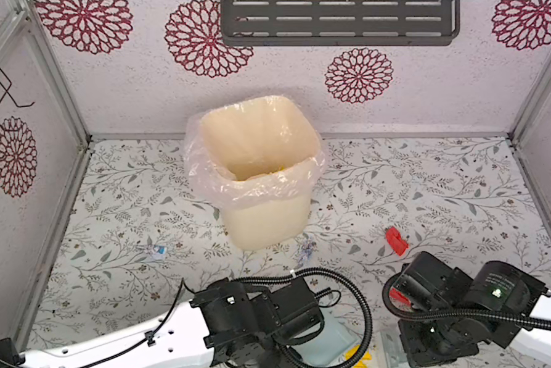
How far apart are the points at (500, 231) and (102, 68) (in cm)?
101.2
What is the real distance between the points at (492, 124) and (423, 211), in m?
0.375
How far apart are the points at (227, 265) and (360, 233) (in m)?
0.309
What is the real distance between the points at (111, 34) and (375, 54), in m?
0.614
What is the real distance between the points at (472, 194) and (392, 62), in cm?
37.8
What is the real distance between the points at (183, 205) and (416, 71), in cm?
66.0
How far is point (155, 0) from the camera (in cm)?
97.9
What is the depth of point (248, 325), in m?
0.498
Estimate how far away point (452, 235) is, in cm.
104.6
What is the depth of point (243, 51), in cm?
108.3
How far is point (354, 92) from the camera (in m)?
1.190
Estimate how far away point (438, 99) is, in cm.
120.1
